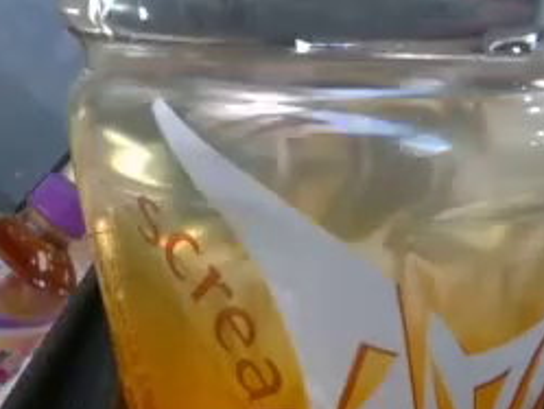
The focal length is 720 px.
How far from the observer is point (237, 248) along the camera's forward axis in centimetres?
7.4

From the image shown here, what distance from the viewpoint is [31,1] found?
0.730 m

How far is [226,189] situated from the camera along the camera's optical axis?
0.074m

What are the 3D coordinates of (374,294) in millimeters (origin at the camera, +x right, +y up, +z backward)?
(11, -9, -74)

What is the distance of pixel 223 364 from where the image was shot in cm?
7.7

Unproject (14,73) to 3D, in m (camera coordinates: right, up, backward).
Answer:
(-0.251, 0.127, -0.711)

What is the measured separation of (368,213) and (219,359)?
0.023 meters

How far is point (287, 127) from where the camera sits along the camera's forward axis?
74 millimetres

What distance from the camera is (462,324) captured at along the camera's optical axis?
0.251 ft

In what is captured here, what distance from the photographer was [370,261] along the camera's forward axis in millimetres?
73

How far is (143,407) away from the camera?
0.084 metres

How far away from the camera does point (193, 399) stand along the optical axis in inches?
3.14

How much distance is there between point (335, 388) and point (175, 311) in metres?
0.019

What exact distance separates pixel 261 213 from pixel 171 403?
0.026 metres

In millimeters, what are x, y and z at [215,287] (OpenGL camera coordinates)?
(-6, -9, -76)
